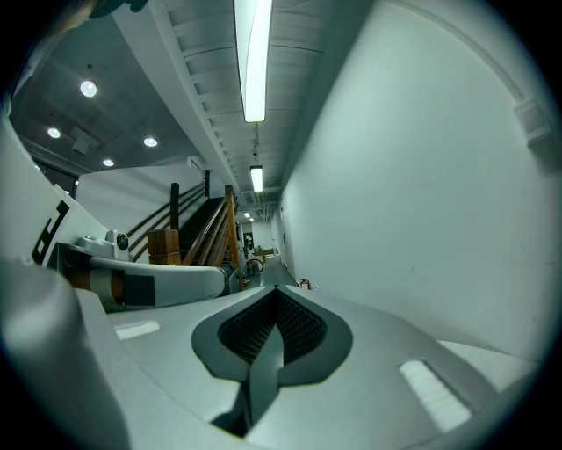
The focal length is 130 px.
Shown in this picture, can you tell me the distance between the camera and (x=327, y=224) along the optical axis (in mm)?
1156

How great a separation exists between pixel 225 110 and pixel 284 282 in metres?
3.200

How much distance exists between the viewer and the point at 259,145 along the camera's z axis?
74.68 inches

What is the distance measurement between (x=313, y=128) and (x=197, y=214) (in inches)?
142.27

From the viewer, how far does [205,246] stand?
1.430m

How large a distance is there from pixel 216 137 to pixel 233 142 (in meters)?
0.270

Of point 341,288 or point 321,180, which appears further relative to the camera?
point 321,180

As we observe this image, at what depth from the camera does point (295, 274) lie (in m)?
2.657

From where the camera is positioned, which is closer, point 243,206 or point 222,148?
point 222,148

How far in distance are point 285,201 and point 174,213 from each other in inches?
99.65

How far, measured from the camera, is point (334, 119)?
774 millimetres

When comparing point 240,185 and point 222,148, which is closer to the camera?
point 222,148

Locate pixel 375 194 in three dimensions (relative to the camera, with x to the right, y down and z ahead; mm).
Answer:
(491, -137, 580)

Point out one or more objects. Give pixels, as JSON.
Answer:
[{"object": "wooden staircase", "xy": [198, 220]}]

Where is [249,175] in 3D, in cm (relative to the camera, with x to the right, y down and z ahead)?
(-64.8, -105.0, 287.8)

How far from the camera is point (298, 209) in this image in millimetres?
2022

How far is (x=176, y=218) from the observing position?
101.41 inches

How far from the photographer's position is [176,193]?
263.8 centimetres
